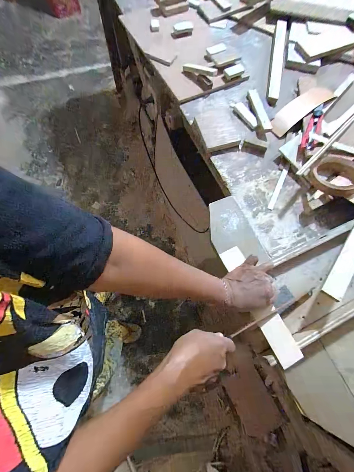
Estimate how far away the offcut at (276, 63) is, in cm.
64.9
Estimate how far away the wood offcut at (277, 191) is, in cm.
51.4
